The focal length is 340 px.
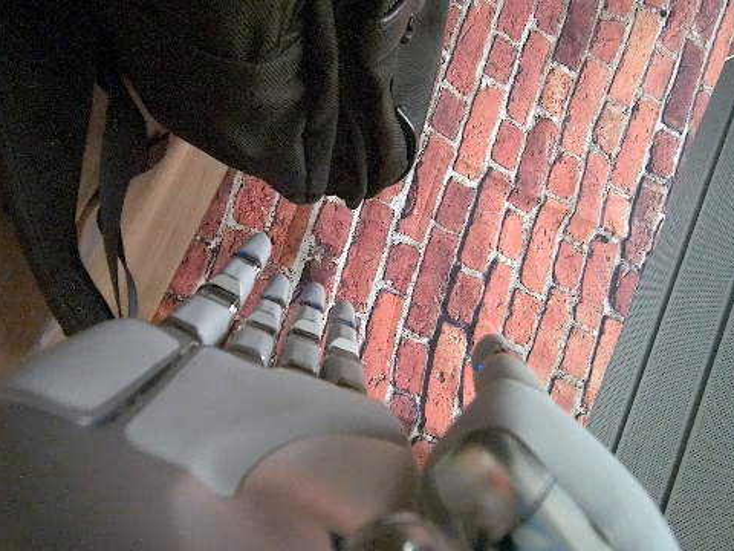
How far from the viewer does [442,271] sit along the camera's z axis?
2.120 feet

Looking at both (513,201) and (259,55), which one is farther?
(513,201)

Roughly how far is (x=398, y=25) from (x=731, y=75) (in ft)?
7.457

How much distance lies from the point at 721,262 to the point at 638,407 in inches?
22.93

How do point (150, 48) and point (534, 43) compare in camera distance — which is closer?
point (150, 48)

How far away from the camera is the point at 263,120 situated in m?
0.161

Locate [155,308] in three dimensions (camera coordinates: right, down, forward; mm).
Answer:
(-325, 47, 499)

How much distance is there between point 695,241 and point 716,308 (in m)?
0.295

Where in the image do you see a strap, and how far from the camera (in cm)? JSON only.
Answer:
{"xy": [116, 195], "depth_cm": 21.2}

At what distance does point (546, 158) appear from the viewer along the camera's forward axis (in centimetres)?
72.1

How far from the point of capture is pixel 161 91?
16.3cm

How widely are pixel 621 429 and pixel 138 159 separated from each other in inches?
68.63

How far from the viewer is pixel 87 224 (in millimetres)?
252

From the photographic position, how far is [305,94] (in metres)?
0.167

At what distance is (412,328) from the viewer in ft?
2.011

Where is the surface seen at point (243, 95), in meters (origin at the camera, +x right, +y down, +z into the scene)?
(-0.052, -0.070, 0.143)

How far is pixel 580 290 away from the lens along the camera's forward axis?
0.725 metres

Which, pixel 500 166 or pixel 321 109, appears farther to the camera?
pixel 500 166
